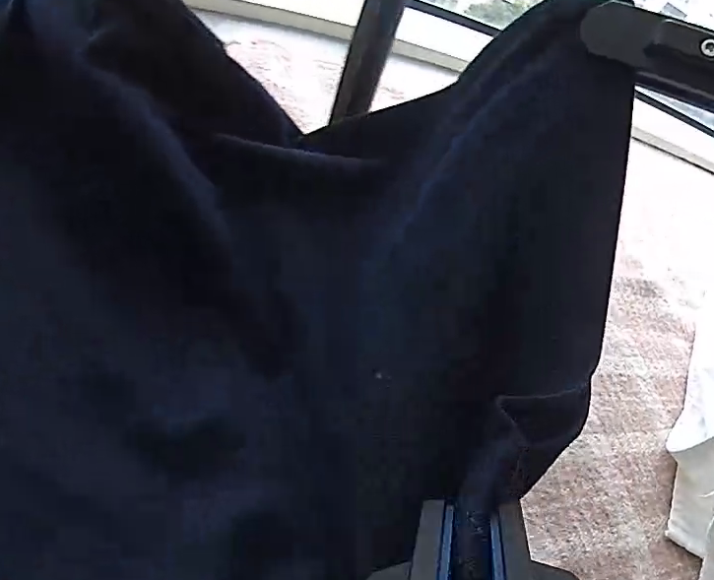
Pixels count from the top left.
measured distance the point at <240, 504> to the dark navy garment at <38, 301>:
0.08 m.
measured distance the point at <196, 199> to the point at <684, 528>:
0.23 m.
measured distance the point at <329, 225> to the point at <70, 287>:
0.08 m.
measured distance the point at <14, 237> to the point at <549, 514>:
0.20 m.
distance from camera to the dark navy garment at <38, 301>:
0.15 m.
the point at <14, 237> depth estimate:
0.16 m.
deeper of the point at <684, 528> and the point at <70, 287>:
The point at <684, 528>.
